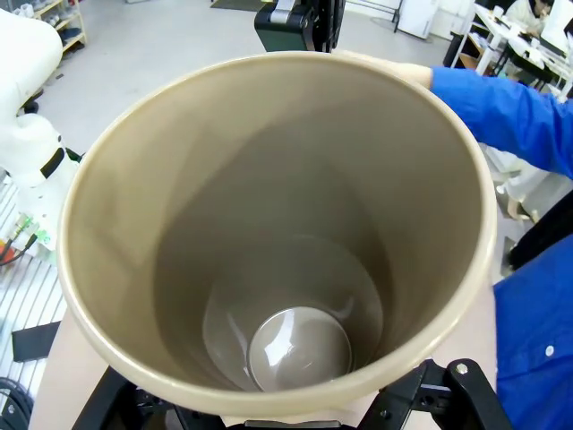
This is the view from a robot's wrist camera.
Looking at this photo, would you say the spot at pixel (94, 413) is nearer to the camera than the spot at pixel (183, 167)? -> yes
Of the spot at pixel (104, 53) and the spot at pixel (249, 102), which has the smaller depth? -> spot at pixel (249, 102)
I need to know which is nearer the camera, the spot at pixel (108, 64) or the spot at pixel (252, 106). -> spot at pixel (252, 106)
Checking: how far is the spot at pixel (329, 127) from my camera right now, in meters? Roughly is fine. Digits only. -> 0.13
